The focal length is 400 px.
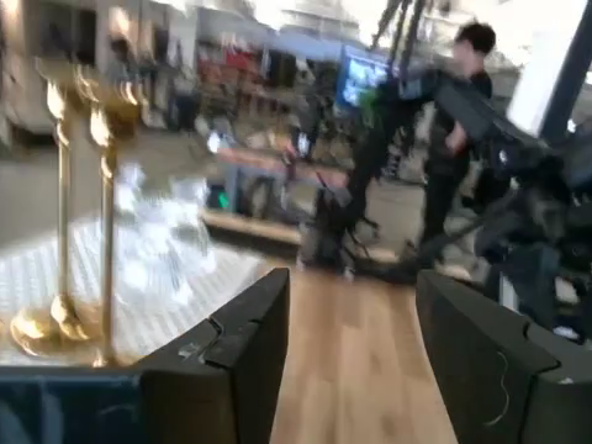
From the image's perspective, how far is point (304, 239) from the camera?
2.925ft

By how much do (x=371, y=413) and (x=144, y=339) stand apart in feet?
1.063

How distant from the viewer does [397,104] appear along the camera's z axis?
2.127 ft

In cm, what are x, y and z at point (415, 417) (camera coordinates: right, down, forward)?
(15.9, 26.1, 52.0)

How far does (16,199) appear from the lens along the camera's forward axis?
110.08 inches

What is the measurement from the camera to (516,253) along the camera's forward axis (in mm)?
394

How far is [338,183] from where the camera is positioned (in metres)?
0.795

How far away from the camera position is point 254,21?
3.741m

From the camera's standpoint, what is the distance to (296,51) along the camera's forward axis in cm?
374.7

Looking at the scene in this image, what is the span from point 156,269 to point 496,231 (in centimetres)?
37.4

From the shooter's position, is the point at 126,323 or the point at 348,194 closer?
the point at 126,323

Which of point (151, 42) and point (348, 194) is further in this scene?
point (151, 42)

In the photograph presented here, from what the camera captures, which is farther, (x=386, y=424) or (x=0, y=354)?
(x=386, y=424)

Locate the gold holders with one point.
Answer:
(64, 212)

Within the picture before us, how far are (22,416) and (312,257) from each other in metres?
0.848

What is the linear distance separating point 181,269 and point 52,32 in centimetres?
415.3

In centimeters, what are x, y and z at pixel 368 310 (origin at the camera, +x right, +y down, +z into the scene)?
(14.4, 17.5, 78.6)

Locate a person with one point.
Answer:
[475, 41]

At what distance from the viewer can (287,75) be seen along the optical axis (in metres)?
3.823
